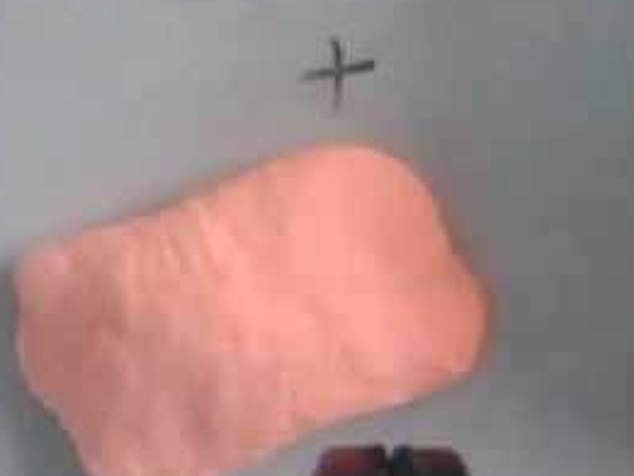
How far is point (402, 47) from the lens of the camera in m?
0.158

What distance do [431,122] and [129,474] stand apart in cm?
6.2

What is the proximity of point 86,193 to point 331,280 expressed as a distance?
0.118 ft

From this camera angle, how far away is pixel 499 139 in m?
0.161

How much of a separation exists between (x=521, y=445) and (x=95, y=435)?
6.0cm

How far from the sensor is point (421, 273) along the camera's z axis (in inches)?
6.23

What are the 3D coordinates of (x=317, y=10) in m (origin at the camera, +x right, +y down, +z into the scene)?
(0.000, -0.030, 0.157)

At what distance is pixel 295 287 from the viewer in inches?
6.00

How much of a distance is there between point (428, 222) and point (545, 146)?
0.019 m

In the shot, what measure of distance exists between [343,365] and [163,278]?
0.084 feet

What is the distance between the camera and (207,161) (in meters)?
0.162

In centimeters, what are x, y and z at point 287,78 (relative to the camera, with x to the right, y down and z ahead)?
(-0.4, -2.1, 15.9)

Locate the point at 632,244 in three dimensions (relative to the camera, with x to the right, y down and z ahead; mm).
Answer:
(44, 1, 165)

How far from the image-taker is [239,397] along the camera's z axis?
15.5 centimetres

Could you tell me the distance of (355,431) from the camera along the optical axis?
171 millimetres

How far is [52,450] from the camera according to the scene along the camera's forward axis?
172 millimetres

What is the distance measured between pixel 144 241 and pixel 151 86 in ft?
0.071

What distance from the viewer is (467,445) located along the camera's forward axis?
0.565ft
